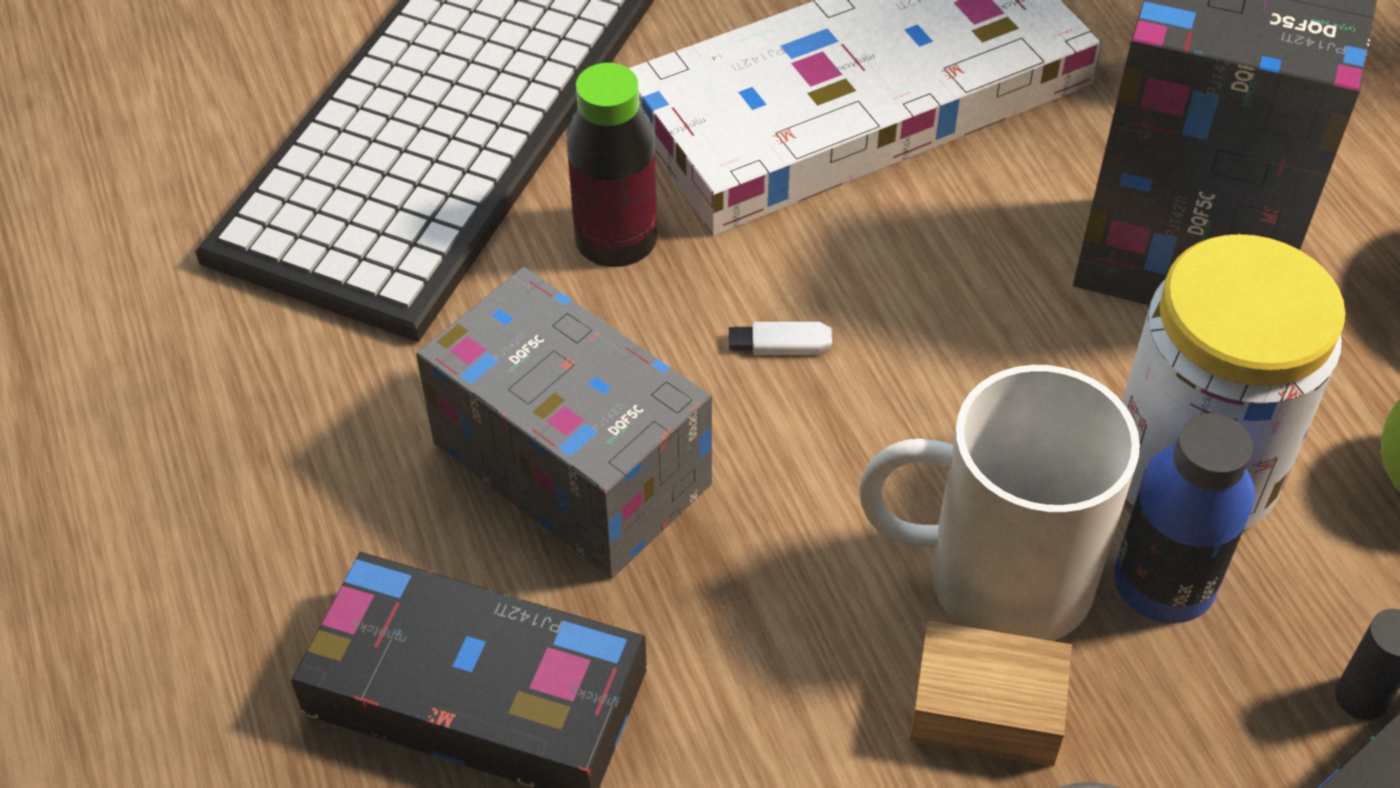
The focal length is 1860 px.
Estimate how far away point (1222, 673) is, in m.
0.819
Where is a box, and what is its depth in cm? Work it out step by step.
Location: (1220, 131)
Opposite edges: (1113, 117), (1330, 169)
Size in pixels = sqrt((1330 - 1113)^2 + (169 - 117)^2) = 223 px
True size: about 9.9 cm
Depth = focal length * true size / size in pixels = 1860 * 9.9 / 223 = 82.6 cm
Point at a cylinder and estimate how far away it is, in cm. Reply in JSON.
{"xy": [1372, 669], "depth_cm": 77.6}
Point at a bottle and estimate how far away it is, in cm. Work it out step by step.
Location: (1187, 521)
Opposite edges: (1137, 497), (1239, 537)
Size in pixels = sqrt((1239 - 1137)^2 + (537 - 497)^2) = 110 px
True size: about 4.5 cm
Depth = focal length * true size / size in pixels = 1860 * 4.5 / 110 = 76.1 cm
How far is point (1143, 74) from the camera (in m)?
0.836
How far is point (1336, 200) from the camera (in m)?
0.993
